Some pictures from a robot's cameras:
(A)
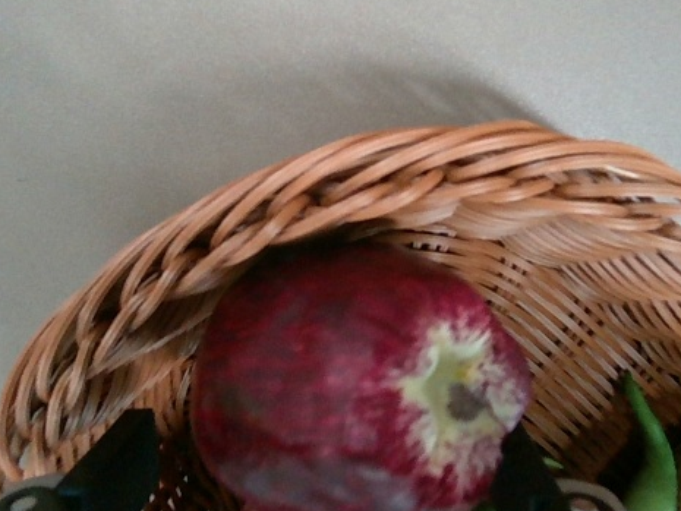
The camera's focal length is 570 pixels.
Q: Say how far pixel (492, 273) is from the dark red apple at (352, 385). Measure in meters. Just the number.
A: 0.093
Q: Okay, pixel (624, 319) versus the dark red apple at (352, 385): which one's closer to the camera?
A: dark red apple at (352, 385)
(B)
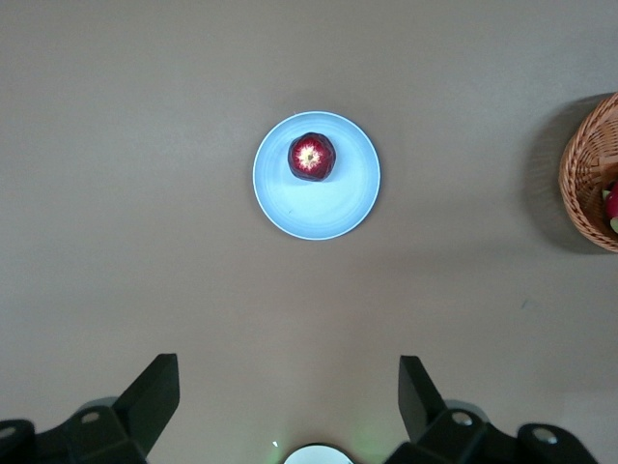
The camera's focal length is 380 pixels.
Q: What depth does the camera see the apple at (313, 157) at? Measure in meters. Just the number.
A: 0.519
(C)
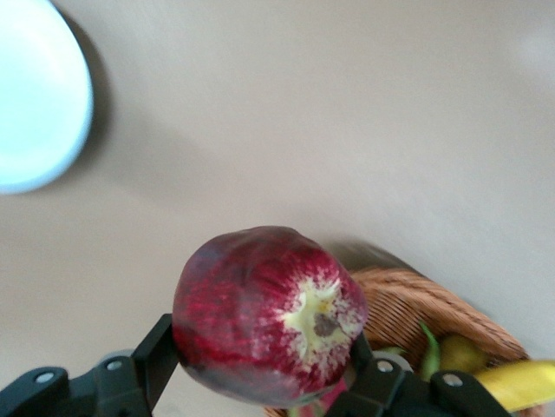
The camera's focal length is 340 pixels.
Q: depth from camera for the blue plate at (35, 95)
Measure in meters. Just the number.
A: 0.327
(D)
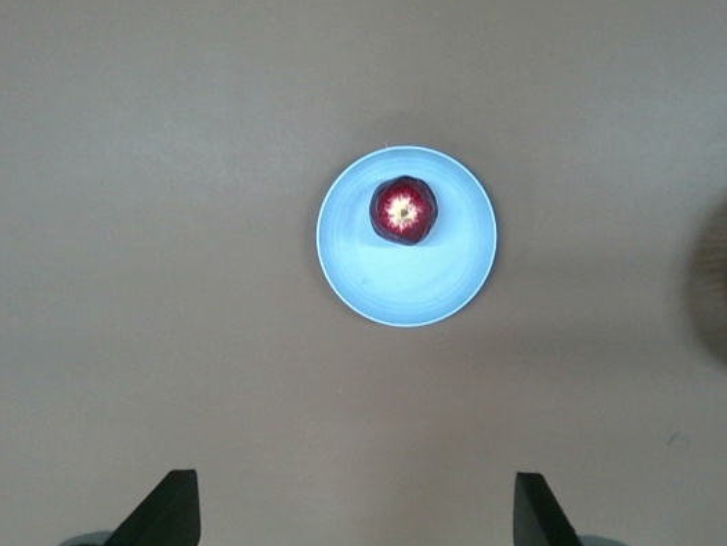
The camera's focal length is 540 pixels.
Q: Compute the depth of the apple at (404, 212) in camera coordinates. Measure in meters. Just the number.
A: 0.530
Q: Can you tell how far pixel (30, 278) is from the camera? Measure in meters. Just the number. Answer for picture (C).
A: 0.381
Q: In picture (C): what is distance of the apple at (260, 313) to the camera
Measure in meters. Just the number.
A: 0.115
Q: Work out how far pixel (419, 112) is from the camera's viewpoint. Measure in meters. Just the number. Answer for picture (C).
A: 0.357
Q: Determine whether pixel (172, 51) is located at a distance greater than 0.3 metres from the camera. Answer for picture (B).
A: Yes
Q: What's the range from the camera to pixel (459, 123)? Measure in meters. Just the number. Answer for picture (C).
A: 0.361
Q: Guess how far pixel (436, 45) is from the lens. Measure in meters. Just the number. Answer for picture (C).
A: 0.341
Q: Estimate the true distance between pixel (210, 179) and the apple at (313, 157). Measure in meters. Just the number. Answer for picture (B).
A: 0.196
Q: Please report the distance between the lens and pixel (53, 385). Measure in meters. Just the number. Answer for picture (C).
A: 0.099
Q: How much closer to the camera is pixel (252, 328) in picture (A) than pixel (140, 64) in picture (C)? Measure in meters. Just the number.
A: 0.207
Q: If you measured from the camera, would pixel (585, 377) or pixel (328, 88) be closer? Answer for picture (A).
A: pixel (328, 88)
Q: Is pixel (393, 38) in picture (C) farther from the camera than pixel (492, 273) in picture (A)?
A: Yes
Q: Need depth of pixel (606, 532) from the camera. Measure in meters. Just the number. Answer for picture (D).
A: 0.655
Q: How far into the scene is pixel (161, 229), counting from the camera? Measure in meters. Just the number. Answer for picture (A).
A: 0.122
